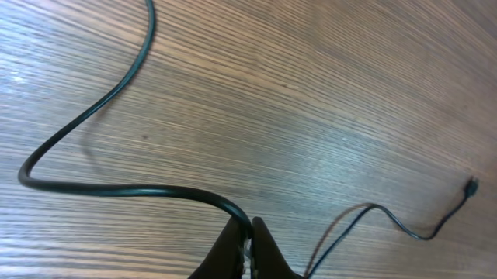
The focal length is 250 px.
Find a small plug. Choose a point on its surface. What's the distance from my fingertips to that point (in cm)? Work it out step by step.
Where the fingertips would meet: pixel (246, 229), depth ≈ 9.5 cm
Small plug: pixel (471, 186), depth ≈ 29.8 cm
Ahead = object depth - fingertip depth = 29.8 - 9.5 = 20.3 cm
Right of the fingertips ≈ 26.7 cm
Down from the fingertips ≈ 2.2 cm
Total distance = sqrt(ahead^2 + right^2 + down^2) = sqrt(20.3^2 + 26.7^2 + 2.2^2) = 33.6 cm
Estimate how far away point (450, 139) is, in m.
0.27
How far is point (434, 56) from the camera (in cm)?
24.6
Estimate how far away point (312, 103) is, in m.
0.20
